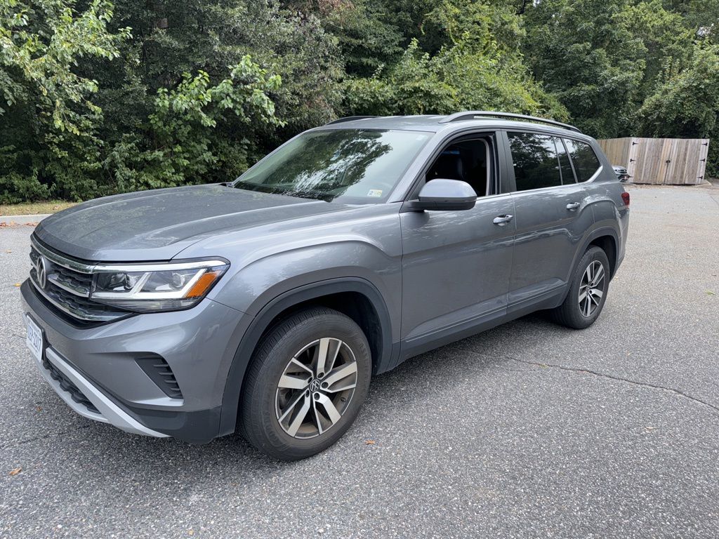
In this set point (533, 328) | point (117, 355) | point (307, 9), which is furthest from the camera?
point (307, 9)

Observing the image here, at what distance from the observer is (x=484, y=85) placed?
18.6 meters

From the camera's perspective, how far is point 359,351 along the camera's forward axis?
282cm

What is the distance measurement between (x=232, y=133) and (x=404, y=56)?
7324 millimetres

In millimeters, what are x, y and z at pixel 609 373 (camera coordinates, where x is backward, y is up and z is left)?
(-3885, -745, -1797)

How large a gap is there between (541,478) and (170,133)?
11.7 m

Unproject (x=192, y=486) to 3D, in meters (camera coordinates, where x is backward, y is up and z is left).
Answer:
(-2.51, -1.01, 0.78)

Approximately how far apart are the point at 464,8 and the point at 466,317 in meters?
22.8

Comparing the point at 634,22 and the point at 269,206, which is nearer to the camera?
the point at 269,206

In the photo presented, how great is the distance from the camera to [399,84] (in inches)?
651

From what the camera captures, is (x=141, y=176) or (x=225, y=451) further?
(x=141, y=176)

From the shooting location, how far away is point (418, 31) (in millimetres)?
23750

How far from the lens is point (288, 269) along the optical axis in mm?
2438

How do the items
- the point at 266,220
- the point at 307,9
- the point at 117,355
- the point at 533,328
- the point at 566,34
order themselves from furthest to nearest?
the point at 566,34, the point at 307,9, the point at 533,328, the point at 266,220, the point at 117,355

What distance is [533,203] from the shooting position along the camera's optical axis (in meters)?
3.85

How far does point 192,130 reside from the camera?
12.6m

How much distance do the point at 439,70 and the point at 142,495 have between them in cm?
1777

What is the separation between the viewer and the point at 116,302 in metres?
2.24

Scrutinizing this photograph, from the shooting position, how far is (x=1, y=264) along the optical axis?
6.24 meters

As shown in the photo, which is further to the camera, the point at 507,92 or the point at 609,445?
the point at 507,92

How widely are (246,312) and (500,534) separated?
1.42 meters

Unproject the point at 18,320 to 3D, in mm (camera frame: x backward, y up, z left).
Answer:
(-4395, -414, 2776)

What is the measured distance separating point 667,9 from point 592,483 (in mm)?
44235
